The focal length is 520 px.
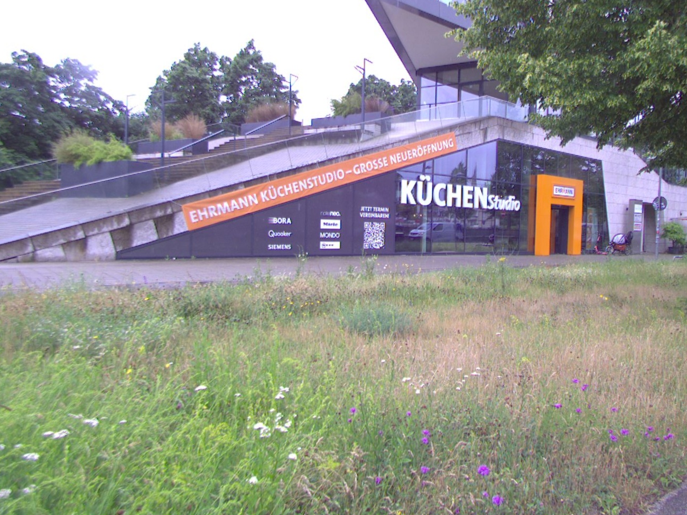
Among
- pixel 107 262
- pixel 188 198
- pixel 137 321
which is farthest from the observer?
pixel 188 198

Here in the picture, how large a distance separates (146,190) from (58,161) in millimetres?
3982

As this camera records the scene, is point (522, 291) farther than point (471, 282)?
No

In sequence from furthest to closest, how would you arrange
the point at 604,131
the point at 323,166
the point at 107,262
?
the point at 323,166 > the point at 107,262 > the point at 604,131

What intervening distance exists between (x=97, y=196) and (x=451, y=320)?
12.6 meters

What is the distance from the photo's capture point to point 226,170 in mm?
20472

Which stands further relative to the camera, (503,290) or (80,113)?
(80,113)

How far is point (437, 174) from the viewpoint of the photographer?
21946 mm

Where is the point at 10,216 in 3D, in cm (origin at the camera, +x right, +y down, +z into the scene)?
(-874, -105, 1473)

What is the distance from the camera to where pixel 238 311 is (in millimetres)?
6840

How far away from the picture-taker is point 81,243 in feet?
50.0

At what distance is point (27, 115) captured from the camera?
119 feet

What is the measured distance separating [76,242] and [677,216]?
3843 centimetres

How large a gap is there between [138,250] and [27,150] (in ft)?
86.7

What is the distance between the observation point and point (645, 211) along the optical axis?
35.2 metres

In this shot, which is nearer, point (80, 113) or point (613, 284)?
point (613, 284)

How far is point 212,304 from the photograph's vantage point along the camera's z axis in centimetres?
684

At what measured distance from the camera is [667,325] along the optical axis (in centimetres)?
642

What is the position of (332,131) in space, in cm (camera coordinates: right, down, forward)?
(-46, -537, 2321)

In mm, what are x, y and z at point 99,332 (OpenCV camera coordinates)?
(-2341, 694, 5352)

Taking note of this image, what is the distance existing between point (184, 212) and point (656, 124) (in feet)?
43.4

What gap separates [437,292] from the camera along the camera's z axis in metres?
8.78

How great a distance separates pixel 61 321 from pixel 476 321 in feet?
14.9
